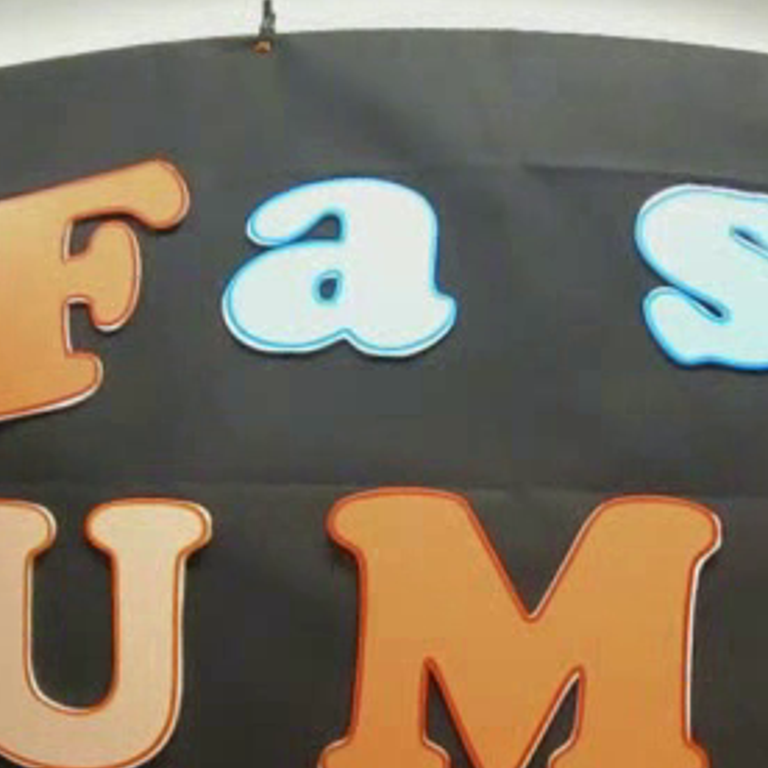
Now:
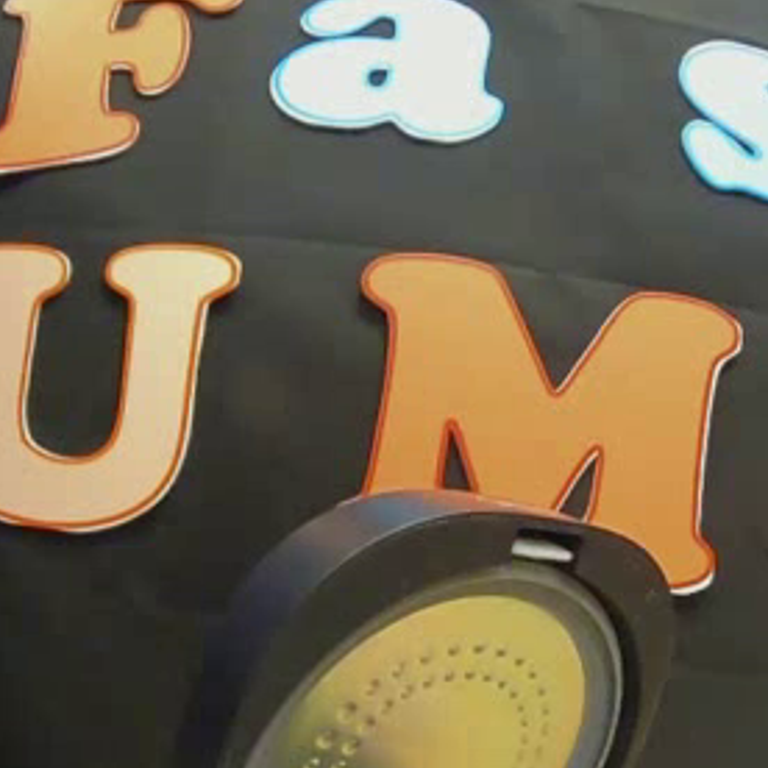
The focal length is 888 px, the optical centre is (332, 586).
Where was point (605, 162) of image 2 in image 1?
[565, 354]
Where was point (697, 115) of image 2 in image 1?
[658, 281]
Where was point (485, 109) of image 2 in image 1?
[438, 313]
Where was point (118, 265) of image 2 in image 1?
[97, 521]
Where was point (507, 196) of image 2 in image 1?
[468, 407]
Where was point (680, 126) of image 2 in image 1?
[641, 298]
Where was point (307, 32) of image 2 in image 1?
[254, 240]
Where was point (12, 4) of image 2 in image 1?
out of view
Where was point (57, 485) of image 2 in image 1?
[68, 734]
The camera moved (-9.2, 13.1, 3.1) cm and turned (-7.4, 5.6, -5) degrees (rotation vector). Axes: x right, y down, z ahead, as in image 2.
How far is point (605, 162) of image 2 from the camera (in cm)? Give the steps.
Same point in image 1: (565, 354)
Lens distortion: too large to triangulate
Depth ≈ 73.0 cm
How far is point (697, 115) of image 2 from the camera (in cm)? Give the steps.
Same point in image 1: (658, 281)
Lens distortion: too large to triangulate
Depth ≈ 72.5 cm
